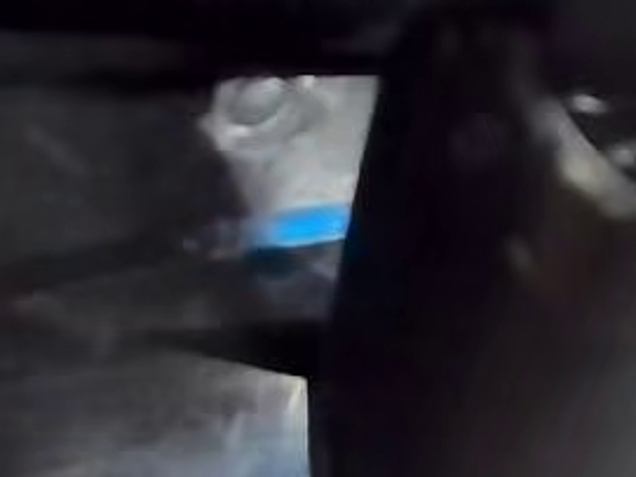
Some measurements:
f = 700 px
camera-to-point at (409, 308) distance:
66 mm.
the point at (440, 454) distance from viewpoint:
70 mm.
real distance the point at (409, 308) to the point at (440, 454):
14 mm.
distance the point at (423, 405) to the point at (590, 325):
18 mm.
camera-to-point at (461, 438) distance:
67 mm.
